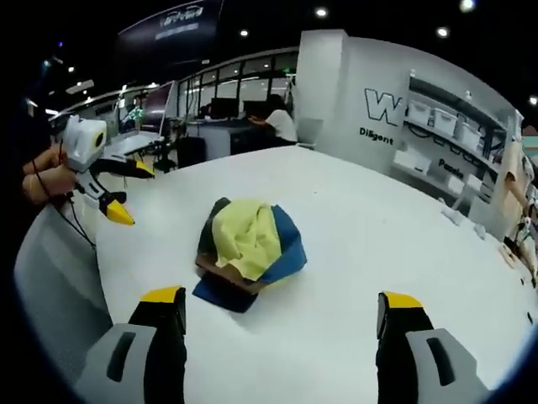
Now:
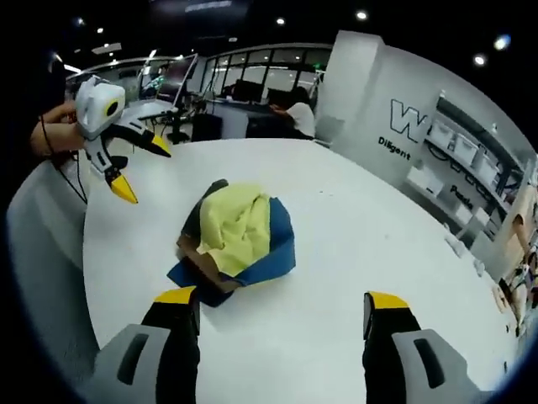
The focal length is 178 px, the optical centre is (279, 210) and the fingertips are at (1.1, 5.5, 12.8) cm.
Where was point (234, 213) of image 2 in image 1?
[243, 225]
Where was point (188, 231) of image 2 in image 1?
[204, 250]
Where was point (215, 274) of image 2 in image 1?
[241, 280]
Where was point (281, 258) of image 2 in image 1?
[293, 257]
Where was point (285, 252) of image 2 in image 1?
[295, 251]
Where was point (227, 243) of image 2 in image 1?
[243, 253]
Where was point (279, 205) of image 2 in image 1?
[281, 211]
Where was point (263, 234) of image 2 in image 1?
[272, 239]
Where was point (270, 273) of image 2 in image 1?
[286, 271]
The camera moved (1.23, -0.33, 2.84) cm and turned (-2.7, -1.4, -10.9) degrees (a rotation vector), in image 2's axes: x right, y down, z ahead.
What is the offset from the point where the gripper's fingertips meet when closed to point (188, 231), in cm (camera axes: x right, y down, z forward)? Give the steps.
Same point in image 1: (204, 250)
Lens distortion: too large to triangulate
Estimated depth ≈ 24.4 cm
Right of the camera ≈ -13.7 cm
Down from the camera ≈ 3.2 cm
From the fingertips = (right, down, depth) - fingertips = (-13.7, 3.2, 24.4) - (1.1, 5.5, 12.8) = (-14.8, -2.3, 11.6) cm
Between the fingers? no
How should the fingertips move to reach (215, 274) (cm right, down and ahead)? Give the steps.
Same point in image 1: (241, 280)
Lens distortion: too large to triangulate
Estimated depth ≈ 16.6 cm
Right of the camera ≈ -6.5 cm
Down from the camera ≈ 6.5 cm
From the fingertips = (right, down, depth) - fingertips = (-6.5, 6.5, 16.6) - (1.1, 5.5, 12.8) = (-7.6, 1.0, 3.8) cm
Between the fingers? no
